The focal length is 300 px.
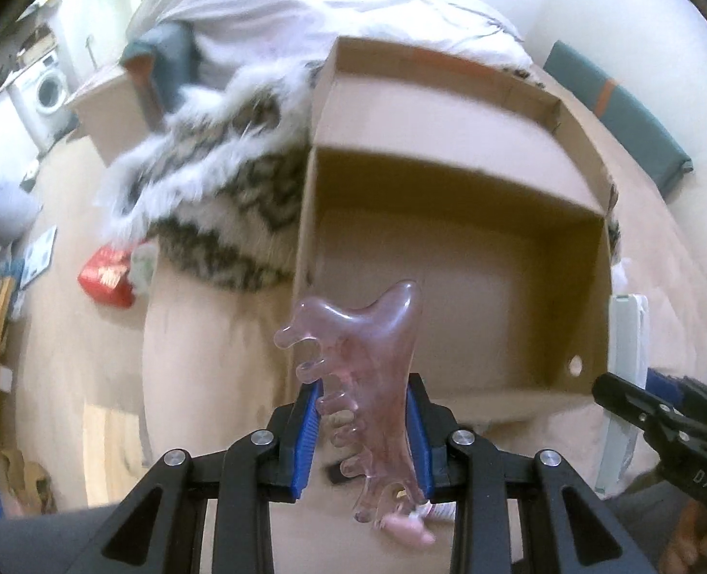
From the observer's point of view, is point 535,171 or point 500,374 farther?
point 500,374

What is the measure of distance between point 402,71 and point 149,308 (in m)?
0.40

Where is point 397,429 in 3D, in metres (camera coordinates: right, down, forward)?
(0.017, 0.057, 0.109)

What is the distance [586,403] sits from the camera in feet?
0.63

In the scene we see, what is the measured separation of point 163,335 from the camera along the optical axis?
0.27m

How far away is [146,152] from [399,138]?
294mm

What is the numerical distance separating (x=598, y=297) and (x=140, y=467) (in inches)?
32.21

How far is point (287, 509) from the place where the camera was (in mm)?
201

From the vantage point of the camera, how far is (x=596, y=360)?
8.30 inches

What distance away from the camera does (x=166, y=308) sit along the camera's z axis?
282mm

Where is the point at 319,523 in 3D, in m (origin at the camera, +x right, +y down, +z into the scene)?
(-0.032, 0.204, 0.198)

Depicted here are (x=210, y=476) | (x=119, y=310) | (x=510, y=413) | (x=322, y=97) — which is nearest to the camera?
(x=210, y=476)

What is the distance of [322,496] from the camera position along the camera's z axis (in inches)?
8.29

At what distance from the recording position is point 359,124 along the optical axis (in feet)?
0.70

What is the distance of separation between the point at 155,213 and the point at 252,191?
0.347ft

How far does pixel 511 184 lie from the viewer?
0.20 meters

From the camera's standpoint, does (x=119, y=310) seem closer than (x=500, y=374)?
No
